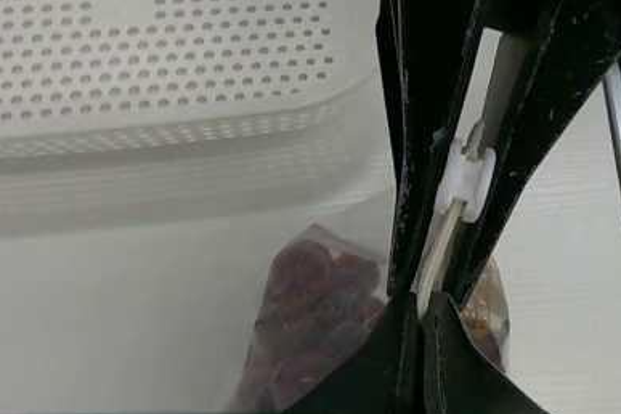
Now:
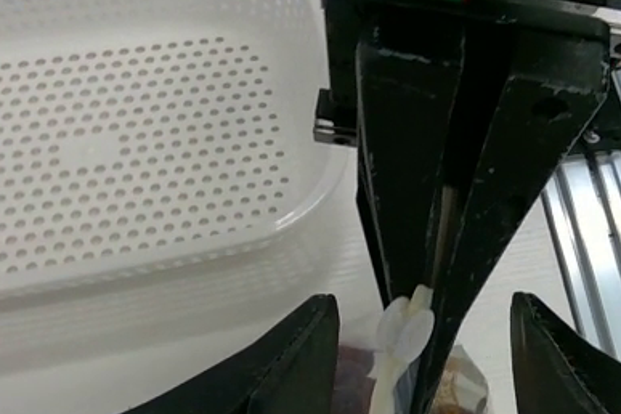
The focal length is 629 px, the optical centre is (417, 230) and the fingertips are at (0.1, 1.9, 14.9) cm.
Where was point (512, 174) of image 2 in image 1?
out of view
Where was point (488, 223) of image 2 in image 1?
[586, 35]
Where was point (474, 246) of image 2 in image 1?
[562, 68]
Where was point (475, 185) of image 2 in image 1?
out of view
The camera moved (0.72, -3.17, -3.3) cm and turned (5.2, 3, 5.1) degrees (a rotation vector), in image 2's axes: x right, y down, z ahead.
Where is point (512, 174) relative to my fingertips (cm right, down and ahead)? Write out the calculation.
Match in image 1: out of view, so can't triangulate
Depth by eye ≈ 15.0 cm
Right of the camera = (x − centre x) × depth / focal length = (512 − 417) × 15.0 / 629 = 2.3 cm
Down from the camera = (y − centre y) × depth / focal length = (174 − 230) × 15.0 / 629 = -1.3 cm
Offset = (right, down, depth) − fingertips = (2.3, -1.3, 15.0) − (0.1, 1.9, 14.9) = (2.2, -3.2, 0.1) cm
If I closed now, would that point be between the fingertips? no
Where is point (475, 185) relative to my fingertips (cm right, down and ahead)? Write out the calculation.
Match in image 1: out of view, so can't triangulate
Depth by eye ≈ 15.2 cm
Right of the camera = (x − centre x) × depth / focal length = (475 − 417) × 15.2 / 629 = 1.4 cm
Down from the camera = (y − centre y) × depth / focal length = (185 − 230) × 15.2 / 629 = -1.1 cm
Offset = (right, down, depth) − fingertips = (1.4, -1.1, 15.2) − (0.1, 1.9, 14.9) = (1.3, -3.0, 0.3) cm
If I closed now, would that point be between the fingertips? no
